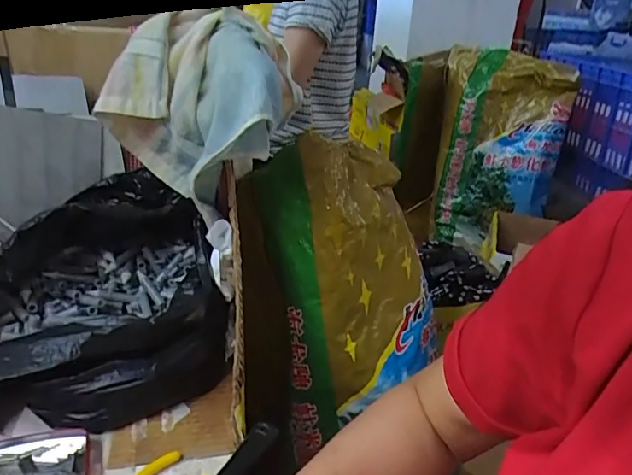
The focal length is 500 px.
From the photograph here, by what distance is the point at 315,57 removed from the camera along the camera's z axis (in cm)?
110.7

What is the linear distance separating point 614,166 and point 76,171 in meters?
1.584

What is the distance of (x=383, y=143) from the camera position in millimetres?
2047

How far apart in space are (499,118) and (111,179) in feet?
4.864

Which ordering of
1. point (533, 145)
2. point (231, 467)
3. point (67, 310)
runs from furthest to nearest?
point (533, 145), point (67, 310), point (231, 467)

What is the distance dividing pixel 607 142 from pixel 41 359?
170.7 cm

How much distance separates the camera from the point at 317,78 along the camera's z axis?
1.150 meters

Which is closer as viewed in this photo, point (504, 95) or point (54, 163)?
point (54, 163)

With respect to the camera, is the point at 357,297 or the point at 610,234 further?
the point at 357,297

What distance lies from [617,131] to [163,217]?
1.570 metres

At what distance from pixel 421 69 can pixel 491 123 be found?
34.1cm

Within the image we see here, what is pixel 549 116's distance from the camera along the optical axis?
161.6 cm

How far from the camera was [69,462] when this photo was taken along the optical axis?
40.4 cm

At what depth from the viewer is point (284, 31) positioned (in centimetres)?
106.0

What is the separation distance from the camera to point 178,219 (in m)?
0.529

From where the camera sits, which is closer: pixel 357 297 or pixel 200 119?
pixel 200 119

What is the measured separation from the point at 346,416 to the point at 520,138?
1336mm

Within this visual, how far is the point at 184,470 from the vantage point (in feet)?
1.329

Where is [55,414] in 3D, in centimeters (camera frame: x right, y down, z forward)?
(-22.0, 14.9, 42.2)

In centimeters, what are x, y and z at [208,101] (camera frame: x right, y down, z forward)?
(-10.2, -13.0, 47.9)

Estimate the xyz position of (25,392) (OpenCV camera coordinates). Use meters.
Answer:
(-0.238, 0.127, 0.411)

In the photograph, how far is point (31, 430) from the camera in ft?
1.423

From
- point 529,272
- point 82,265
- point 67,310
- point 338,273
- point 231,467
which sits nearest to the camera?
point 529,272
